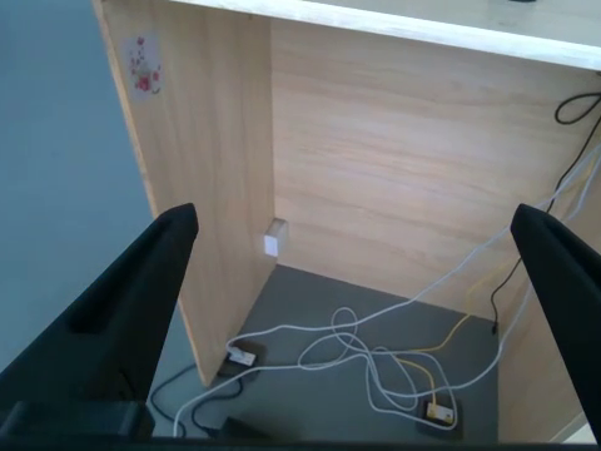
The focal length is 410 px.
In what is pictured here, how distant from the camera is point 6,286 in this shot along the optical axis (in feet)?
4.450

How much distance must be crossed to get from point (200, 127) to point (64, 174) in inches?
44.03

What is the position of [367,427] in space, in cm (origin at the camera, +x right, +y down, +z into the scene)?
(17.8, 52.9, 106.6)

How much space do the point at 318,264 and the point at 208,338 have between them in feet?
1.501

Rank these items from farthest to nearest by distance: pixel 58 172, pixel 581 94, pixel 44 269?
pixel 58 172 > pixel 44 269 > pixel 581 94

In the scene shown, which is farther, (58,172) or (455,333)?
(58,172)

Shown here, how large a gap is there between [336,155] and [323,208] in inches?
7.26

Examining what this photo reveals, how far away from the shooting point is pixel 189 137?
27.91 inches

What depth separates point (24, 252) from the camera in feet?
4.707

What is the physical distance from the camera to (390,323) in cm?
125.9

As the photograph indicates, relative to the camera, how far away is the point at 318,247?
4.290 feet

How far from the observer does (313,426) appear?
107.6cm

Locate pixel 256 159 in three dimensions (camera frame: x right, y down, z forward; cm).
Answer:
(-10.3, -16.0, 101.6)

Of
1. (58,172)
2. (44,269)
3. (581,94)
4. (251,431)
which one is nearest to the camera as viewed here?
(581,94)

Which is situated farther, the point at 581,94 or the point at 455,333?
the point at 455,333

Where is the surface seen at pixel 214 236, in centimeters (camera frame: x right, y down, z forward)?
(-18.0, 2.3, 90.9)

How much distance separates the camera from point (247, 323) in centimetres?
127.8

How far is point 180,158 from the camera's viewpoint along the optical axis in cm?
70.1

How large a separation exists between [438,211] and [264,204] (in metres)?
0.473

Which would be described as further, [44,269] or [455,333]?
[44,269]

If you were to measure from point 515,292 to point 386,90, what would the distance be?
68.6cm

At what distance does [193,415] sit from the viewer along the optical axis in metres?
1.110

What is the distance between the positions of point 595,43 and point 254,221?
2.906 ft
